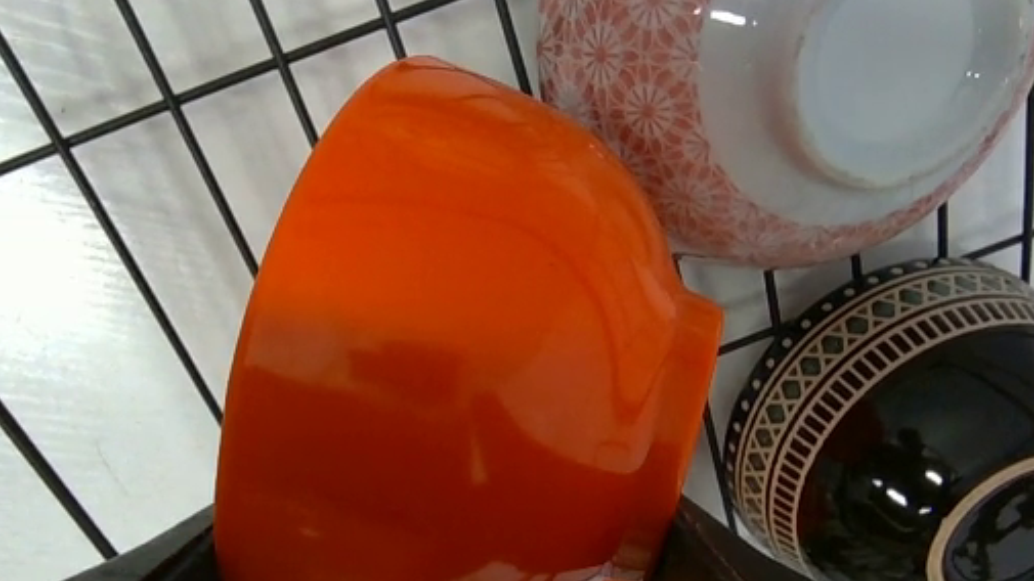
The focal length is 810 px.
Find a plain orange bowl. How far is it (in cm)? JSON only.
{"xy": [433, 367], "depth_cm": 10.3}
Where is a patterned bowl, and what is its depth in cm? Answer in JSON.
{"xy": [697, 80], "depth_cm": 15.7}
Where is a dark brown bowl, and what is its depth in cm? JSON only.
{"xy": [932, 447], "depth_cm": 20.2}
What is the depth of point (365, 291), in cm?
10.1
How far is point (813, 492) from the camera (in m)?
0.22
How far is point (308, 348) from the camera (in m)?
0.10
